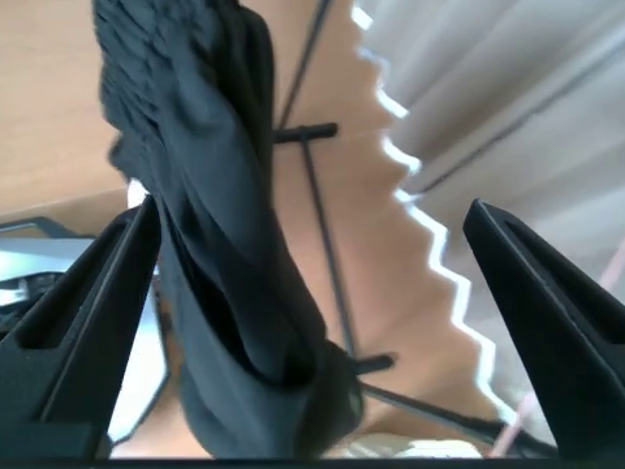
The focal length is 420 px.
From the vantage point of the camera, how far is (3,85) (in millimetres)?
1188

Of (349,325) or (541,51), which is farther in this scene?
(349,325)

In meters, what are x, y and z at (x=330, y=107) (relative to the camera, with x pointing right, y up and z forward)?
(0.061, 0.454, 1.515)

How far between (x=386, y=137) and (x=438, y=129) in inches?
8.87

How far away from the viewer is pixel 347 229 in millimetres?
1421

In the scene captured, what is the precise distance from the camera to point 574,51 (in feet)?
2.818

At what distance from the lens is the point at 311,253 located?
4.498 feet

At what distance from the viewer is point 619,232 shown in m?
0.881

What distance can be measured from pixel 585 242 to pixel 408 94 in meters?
0.758

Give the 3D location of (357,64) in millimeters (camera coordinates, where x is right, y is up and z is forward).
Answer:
(166, 636, 1585)

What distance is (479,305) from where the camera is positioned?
1.359m

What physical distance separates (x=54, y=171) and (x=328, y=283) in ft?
2.959

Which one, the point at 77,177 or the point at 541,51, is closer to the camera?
the point at 541,51

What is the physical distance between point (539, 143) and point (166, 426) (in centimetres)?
120.7

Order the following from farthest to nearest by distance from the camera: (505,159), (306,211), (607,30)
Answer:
(306,211) > (505,159) > (607,30)

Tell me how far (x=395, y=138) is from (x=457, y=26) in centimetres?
46.9

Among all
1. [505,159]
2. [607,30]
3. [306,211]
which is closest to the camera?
[607,30]

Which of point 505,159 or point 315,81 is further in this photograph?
point 315,81

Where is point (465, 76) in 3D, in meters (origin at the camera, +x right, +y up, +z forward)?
(0.416, 0.432, 1.173)

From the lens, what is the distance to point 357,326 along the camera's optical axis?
135.2cm

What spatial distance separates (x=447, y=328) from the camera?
142.8 centimetres

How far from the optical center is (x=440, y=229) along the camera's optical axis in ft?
4.927

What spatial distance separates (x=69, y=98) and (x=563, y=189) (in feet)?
4.515
